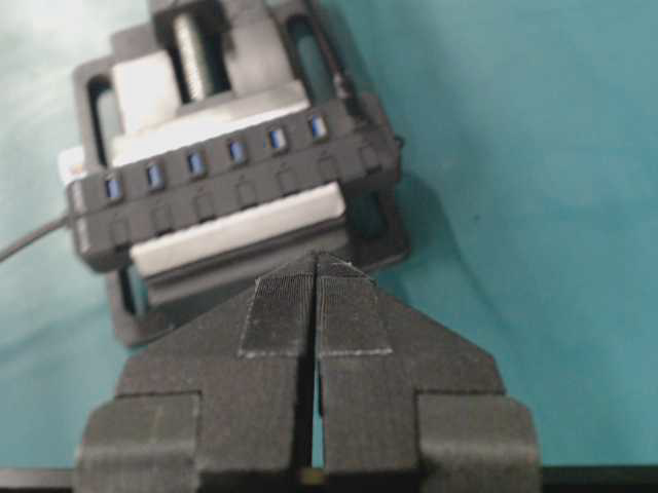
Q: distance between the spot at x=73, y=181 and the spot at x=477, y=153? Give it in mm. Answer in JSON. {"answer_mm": 218}
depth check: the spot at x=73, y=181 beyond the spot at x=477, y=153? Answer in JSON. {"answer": false}
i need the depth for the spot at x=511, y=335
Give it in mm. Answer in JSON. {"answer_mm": 340}
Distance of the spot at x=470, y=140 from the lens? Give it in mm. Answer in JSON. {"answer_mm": 385}
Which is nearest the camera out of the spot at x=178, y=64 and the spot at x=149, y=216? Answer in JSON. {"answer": "spot at x=149, y=216"}
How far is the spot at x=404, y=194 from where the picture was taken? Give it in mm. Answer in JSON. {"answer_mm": 376}
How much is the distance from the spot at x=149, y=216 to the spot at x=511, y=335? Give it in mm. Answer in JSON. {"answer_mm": 190}
